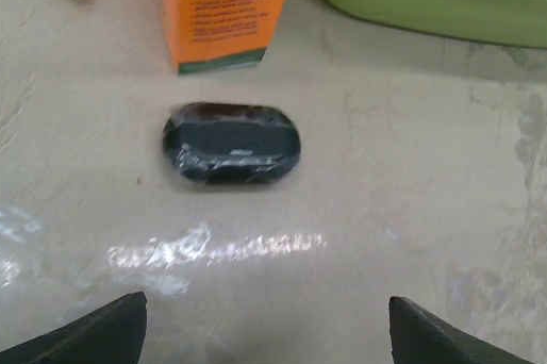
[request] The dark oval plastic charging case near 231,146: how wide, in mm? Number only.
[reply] 37
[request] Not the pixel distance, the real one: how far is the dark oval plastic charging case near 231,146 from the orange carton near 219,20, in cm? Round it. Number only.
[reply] 5
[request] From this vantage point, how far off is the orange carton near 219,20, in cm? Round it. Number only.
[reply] 17
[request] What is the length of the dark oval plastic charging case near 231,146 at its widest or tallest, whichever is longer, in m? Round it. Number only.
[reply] 0.06
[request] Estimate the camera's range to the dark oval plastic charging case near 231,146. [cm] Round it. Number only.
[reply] 19
